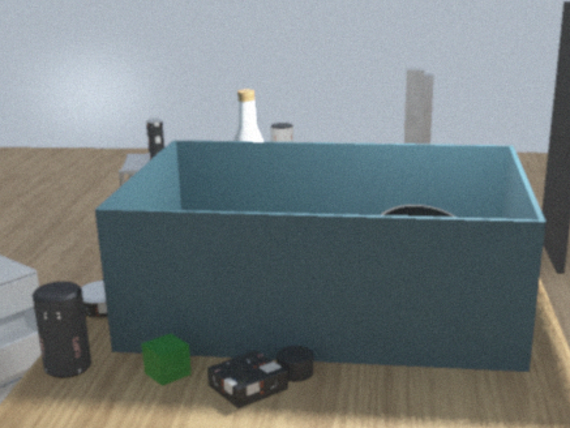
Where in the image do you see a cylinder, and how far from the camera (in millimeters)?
[296, 362], 1108 millimeters

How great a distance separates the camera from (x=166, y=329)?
1.186 m

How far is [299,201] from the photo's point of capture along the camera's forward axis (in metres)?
1.511

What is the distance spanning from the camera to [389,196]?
1483mm

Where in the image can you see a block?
(166, 359)

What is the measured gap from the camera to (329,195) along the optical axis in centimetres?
149.9

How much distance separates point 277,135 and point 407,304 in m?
1.606

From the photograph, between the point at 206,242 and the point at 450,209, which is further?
the point at 450,209

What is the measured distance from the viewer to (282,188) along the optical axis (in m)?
1.508

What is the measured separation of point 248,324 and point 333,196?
1.337 ft

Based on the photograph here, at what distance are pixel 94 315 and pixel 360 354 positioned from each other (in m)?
0.440

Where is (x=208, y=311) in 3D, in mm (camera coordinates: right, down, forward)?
(-109, 137, 1167)

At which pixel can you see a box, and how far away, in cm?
(247, 379), 106.9 cm

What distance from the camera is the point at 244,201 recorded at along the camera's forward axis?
1527 mm

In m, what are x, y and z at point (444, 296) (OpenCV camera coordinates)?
(0.215, 0.111, 1.107)

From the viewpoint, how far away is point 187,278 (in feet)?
3.789

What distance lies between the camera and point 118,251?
1.157m

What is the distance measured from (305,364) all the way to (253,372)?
75 millimetres

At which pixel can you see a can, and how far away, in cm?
[61,329], 111.5 cm

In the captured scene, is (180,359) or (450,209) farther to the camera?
(450,209)
